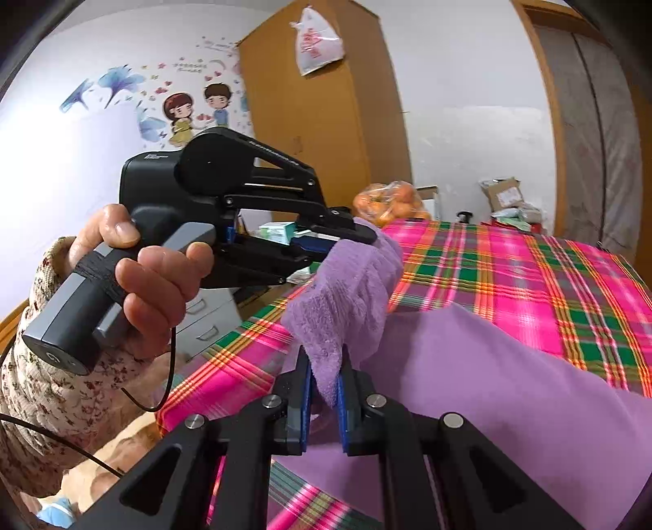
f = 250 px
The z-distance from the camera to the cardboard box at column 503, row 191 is 100 cm.
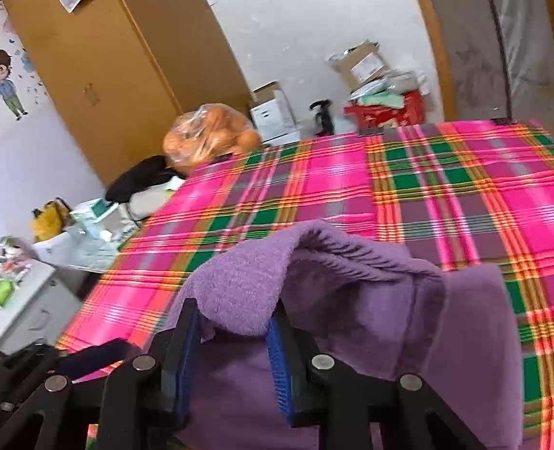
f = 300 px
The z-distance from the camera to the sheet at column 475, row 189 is 28 cm.
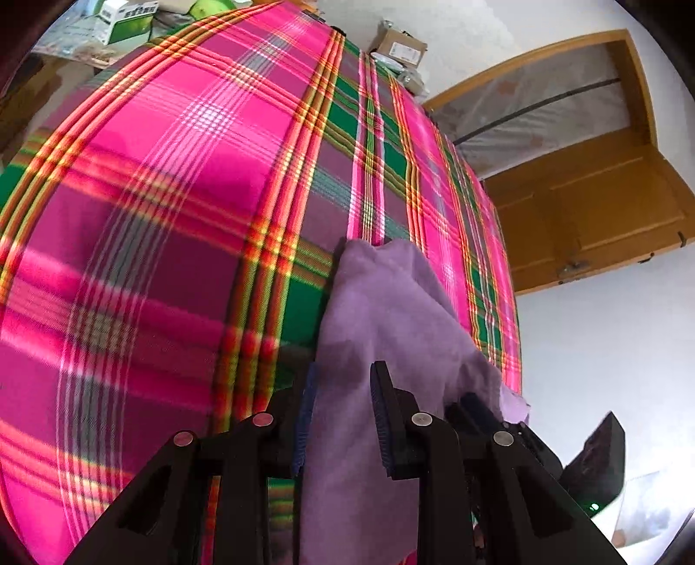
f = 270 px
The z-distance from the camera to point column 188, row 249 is 11 cm.
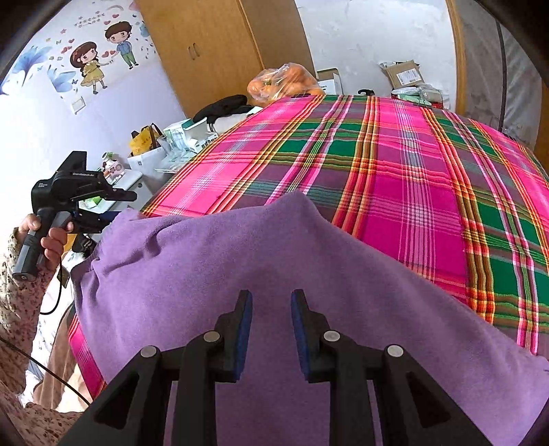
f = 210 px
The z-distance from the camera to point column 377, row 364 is 6 cm.
